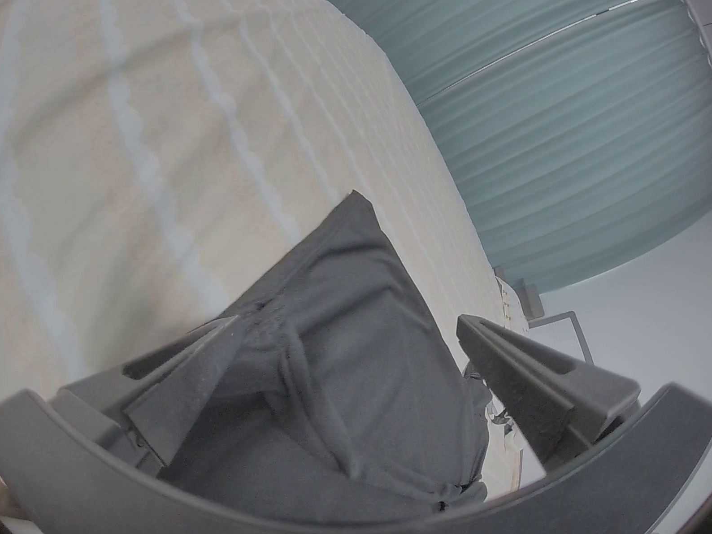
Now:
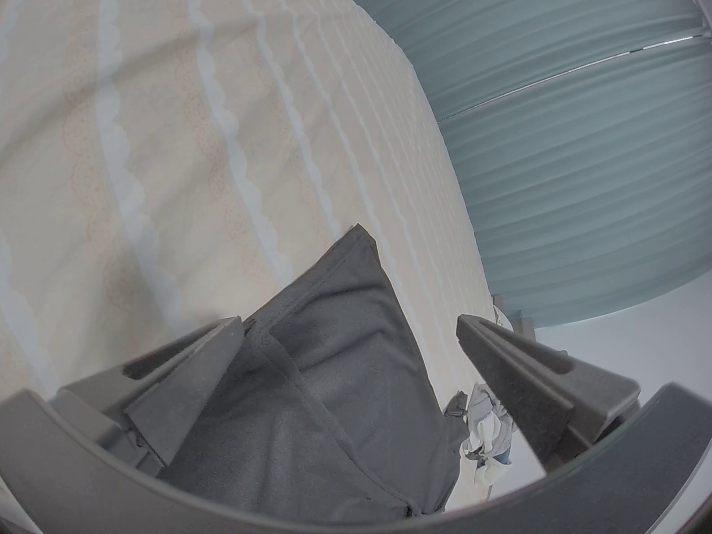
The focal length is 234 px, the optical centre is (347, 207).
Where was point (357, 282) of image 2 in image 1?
[361, 240]
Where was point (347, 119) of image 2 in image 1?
[330, 101]
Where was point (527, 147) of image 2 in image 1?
[508, 119]
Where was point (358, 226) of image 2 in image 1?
[354, 192]
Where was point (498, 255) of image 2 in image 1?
[494, 227]
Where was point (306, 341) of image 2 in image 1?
[320, 293]
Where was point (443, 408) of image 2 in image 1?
[461, 369]
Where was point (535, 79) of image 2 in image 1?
[507, 52]
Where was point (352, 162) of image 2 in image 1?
[340, 137]
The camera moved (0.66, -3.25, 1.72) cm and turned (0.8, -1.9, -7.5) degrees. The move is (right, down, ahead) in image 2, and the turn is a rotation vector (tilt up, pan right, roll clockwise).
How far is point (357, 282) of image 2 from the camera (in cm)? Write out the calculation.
In image 1: (361, 240)
Lens distortion: small
Corrected for the turn = (361, 240) rotated by (-0.8, 1.9, 7.5) degrees = (364, 245)
Disparity in y = 245 − 282 = -37 px
Pixels from centre = 245 − 207 = 38 px
Depth = (focal length × move down − pixels from centre × move ahead) ÷ disparity = (234 × (-3.25) − 38 × 1.72) ÷ (-37) = (-760.5 − 65.36) ÷ (-37) = -825.86 ÷ (-37) = 22.3 cm
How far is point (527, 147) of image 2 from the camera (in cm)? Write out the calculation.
In image 1: (508, 119)
Lens distortion: too large to triangulate
Estimated depth ≈ 119.3 cm
